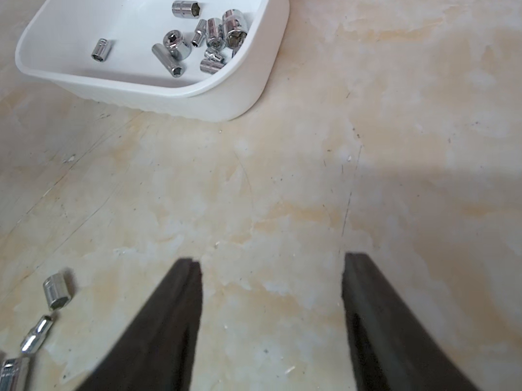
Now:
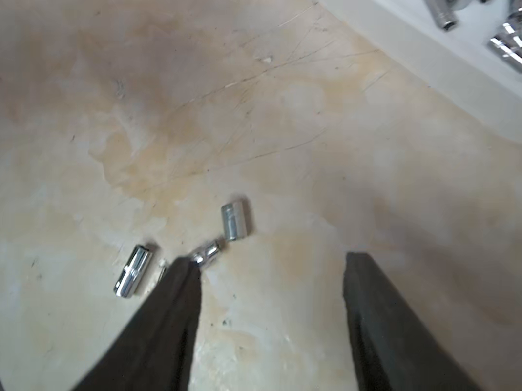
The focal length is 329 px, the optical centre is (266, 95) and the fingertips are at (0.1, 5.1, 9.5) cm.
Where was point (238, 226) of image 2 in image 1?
[58, 292]
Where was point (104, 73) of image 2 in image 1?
out of view
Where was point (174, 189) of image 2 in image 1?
[12, 299]
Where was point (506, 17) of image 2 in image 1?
[208, 47]
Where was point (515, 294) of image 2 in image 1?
[249, 215]
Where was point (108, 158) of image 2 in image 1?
out of view
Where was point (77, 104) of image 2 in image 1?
out of view
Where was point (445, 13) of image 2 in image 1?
[174, 66]
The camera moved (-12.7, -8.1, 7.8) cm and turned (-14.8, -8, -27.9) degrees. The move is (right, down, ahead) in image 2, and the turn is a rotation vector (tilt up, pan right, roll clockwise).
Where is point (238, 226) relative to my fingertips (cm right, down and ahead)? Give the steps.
Match in image 1: (58, 292)
Lens distortion: small
With the camera's turn undone = (58, 292) rotated by (14.8, 8, 27.9) degrees = (90, 94)
Disparity in x = 90 - 238 = -148 px
Pixels from centre = 90 - 266 = -176 px
Depth = (focal length * move right - pixels from centre * move ahead) / disparity = (329 * (-12.7) - (-176) * 7.8) / (-148) = (-4178.3 - (-1372.8)) / (-148) = -2805.5 / (-148) = 19.0 cm
Right of the camera ~ -1.6 cm
Down from the camera ~ 7.1 cm
Offset = (right, down, depth) - fingertips = (-1.6, 7.1, 19.0) - (0.1, 5.1, 9.5) = (-1.7, 2.0, 9.5) cm
Would the fingertips close on that exact spot? no
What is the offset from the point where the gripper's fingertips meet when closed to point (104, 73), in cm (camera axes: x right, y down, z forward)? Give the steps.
Match in image 1: out of view, so can't triangulate
Depth by eye ~ 27.0 cm
Right of the camera ~ -13.3 cm
Down from the camera ~ -1.6 cm
Offset = (right, down, depth) - fingertips = (-13.3, -1.6, 27.0) - (0.1, 5.1, 9.5) = (-13.4, -6.7, 17.5) cm
Would the fingertips close on that exact spot? no
